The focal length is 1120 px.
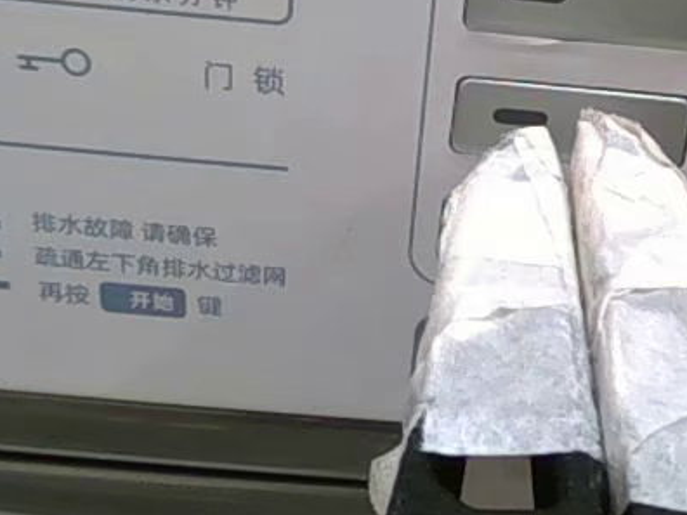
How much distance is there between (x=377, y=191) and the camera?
0.147 metres

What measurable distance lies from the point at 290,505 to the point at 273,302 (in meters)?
0.036

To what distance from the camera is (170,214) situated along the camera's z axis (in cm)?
15.1

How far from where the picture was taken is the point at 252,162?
0.146 m

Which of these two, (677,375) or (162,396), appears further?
(162,396)

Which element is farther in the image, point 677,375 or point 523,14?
point 523,14

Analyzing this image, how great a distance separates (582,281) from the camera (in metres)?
0.105

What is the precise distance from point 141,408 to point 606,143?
0.081 metres

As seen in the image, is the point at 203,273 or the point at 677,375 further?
the point at 203,273

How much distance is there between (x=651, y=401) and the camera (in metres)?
0.087

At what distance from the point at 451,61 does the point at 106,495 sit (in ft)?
0.282

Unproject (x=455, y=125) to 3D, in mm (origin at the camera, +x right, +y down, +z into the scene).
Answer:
(14, -17, 141)

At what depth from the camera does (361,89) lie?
0.459 feet

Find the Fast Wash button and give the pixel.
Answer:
[490, 113]

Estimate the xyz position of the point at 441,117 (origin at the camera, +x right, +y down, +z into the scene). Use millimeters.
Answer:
(13, -18, 141)

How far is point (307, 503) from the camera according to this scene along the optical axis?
0.175m

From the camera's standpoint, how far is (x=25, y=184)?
0.151 meters
